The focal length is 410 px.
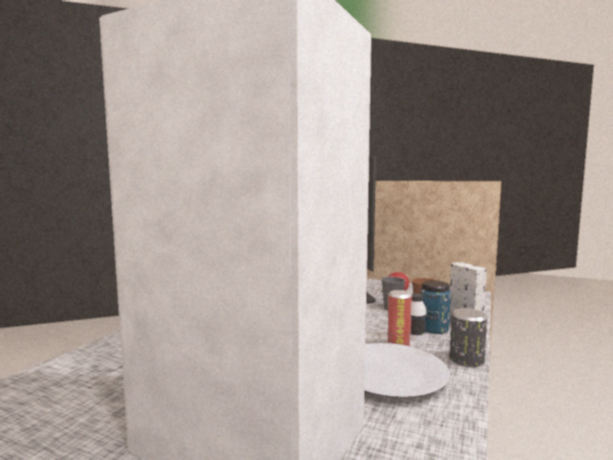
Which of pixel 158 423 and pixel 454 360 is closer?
pixel 158 423

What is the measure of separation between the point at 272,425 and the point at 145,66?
1.508 feet

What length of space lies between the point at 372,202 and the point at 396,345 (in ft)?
1.26

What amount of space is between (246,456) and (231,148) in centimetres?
37.5

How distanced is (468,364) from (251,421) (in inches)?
22.22

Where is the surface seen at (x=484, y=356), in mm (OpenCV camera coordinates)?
(383, 274, 884)

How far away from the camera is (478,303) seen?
1064 mm

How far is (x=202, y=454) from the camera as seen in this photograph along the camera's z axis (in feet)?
1.78

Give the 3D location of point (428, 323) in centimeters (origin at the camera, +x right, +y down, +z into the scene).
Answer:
(31.6, 24.2, 106.0)

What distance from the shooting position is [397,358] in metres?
0.91

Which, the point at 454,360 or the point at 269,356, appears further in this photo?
the point at 454,360

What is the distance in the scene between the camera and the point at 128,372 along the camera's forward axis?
59.1 centimetres

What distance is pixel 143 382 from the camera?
579 mm

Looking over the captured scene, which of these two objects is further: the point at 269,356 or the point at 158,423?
the point at 158,423

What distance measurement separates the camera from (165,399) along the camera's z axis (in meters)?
0.56

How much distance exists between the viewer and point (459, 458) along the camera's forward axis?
599 mm

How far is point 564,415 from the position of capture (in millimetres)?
2052
